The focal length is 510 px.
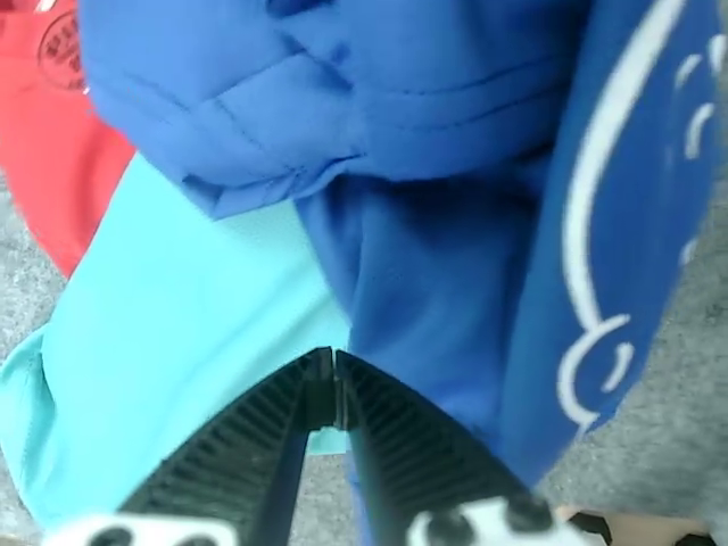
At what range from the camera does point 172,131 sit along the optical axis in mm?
125

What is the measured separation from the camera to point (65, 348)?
19.6cm

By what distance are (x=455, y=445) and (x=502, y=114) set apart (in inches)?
2.45

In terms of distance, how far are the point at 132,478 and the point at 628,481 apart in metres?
0.21

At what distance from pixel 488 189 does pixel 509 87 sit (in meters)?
0.03

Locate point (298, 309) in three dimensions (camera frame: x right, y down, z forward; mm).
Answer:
(-19, 11, 153)

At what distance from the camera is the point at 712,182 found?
0.11 m

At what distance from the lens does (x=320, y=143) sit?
0.12 metres

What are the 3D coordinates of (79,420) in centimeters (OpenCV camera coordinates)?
(-10.3, 5.3, 18.8)

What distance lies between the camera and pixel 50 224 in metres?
0.20

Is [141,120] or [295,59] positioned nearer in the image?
[295,59]

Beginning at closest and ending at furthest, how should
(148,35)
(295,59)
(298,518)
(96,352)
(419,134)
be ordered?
1. (419,134)
2. (295,59)
3. (148,35)
4. (96,352)
5. (298,518)

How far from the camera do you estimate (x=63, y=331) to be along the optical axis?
196 mm

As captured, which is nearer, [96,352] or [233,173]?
[233,173]

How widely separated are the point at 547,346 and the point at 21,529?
29.9cm

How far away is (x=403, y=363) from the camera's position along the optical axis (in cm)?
13.0

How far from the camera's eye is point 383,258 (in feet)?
0.42
